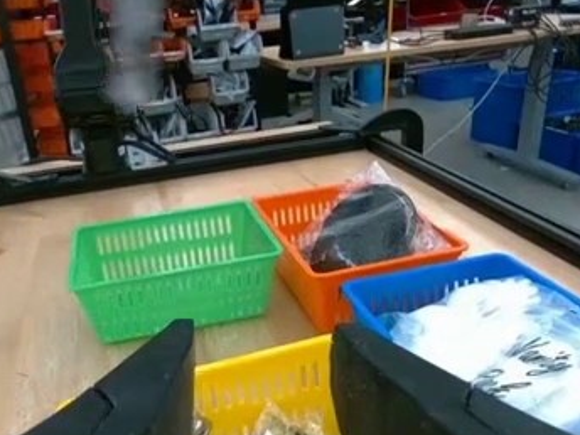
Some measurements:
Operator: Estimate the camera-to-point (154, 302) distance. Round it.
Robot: About 15 inches.
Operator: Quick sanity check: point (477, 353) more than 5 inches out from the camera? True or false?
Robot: true
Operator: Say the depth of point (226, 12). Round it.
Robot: Roughly 95 inches.
